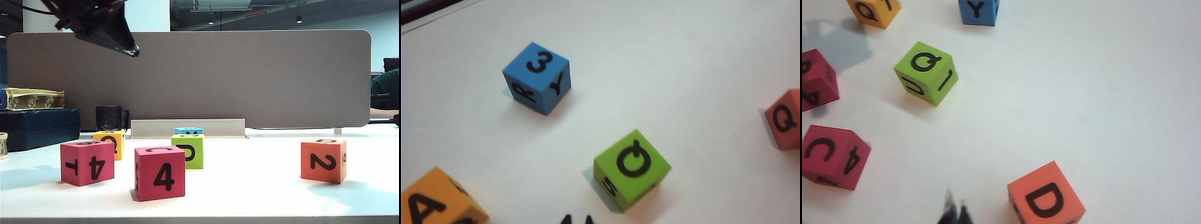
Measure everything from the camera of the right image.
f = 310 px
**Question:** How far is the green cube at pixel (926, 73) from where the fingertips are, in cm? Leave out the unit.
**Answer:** 28.1

